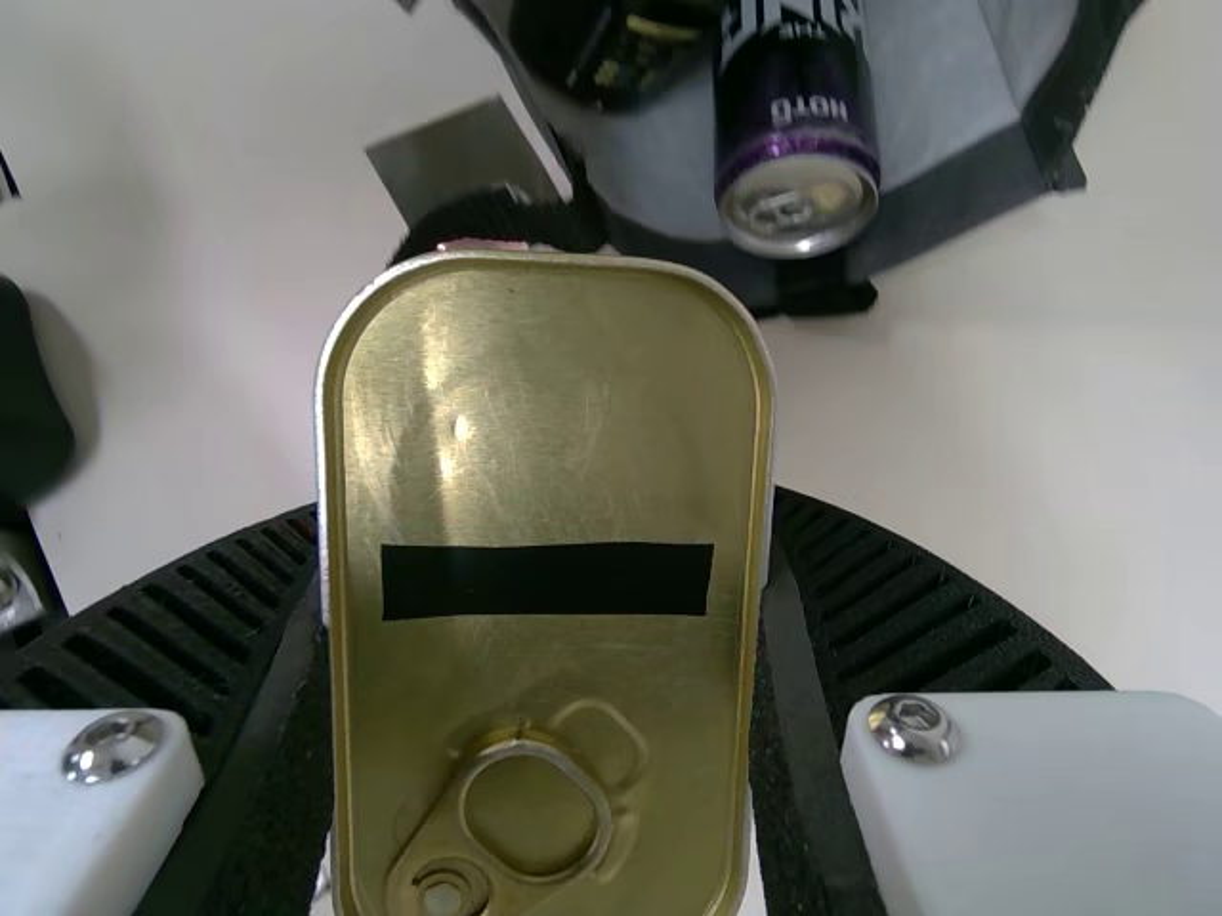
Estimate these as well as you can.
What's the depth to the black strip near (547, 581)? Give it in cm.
The depth is 9.3 centimeters.
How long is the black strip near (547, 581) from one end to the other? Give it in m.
It measures roughly 0.040 meters.
